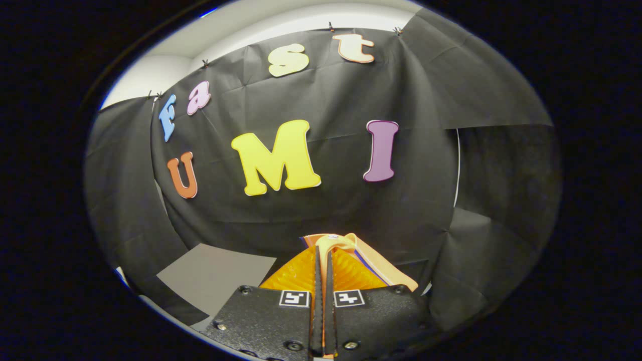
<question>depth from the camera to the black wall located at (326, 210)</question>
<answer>Somewhere near 29.1in.</answer>
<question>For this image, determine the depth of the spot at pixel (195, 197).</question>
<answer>Approximately 30.2in.</answer>
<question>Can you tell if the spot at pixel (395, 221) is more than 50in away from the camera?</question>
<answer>no</answer>
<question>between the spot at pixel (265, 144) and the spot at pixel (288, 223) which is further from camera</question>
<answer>It's the spot at pixel (288, 223).</answer>
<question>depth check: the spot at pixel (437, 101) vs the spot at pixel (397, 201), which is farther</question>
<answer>The spot at pixel (397, 201) is deeper.</answer>
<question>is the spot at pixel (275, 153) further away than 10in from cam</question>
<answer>yes</answer>
